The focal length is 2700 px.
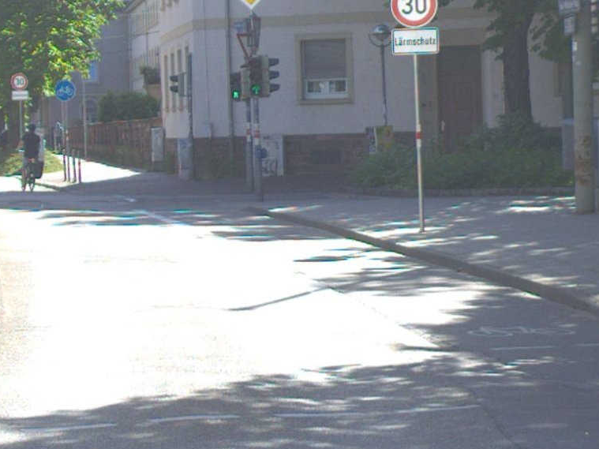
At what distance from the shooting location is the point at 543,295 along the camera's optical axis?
77.9 ft

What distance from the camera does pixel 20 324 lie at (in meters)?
20.9

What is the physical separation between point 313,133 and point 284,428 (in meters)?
56.0

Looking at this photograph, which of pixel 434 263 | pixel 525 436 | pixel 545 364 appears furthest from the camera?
pixel 434 263

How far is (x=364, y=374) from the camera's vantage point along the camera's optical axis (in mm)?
16936

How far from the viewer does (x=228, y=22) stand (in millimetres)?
69990

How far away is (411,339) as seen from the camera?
1940 cm

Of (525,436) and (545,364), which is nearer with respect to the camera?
(525,436)

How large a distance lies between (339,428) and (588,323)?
7536 mm

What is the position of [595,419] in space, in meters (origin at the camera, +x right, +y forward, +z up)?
(1.50, 13.77, -0.98)

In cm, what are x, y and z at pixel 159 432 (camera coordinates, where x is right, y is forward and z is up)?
(-70, 1355, -103)

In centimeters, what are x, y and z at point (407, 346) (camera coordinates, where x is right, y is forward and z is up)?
(75, 1888, -84)

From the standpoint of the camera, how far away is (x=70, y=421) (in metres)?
13.9

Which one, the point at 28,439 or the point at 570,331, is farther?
the point at 570,331

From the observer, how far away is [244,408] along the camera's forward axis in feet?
47.3

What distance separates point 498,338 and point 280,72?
37378 millimetres

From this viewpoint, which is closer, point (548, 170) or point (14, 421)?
point (14, 421)

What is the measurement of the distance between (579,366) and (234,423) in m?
4.11

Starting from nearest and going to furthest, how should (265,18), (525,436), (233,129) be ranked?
(525,436)
(265,18)
(233,129)

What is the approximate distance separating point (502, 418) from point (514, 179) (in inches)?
1255

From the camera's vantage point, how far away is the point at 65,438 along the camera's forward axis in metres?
13.2

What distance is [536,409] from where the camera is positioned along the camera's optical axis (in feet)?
47.1

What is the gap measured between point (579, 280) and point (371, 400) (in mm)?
9282
